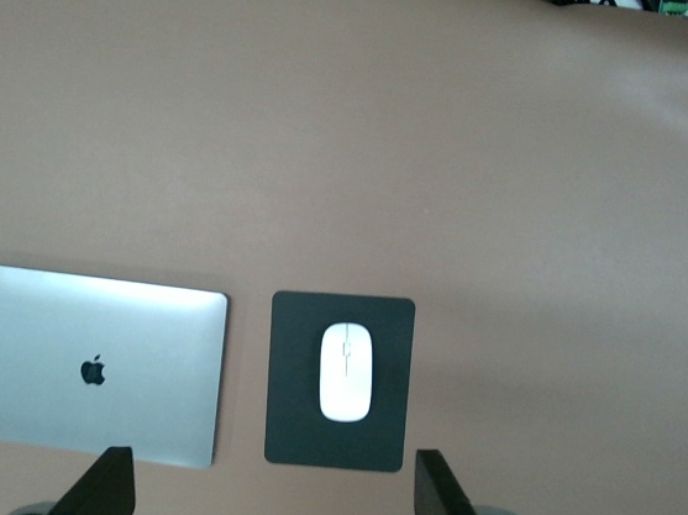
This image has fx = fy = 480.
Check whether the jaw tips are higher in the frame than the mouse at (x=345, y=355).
No.
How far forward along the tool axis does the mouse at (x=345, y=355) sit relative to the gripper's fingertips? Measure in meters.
0.37m.
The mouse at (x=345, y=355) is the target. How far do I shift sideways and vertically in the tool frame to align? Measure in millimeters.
Right: 56mm and down: 40mm.
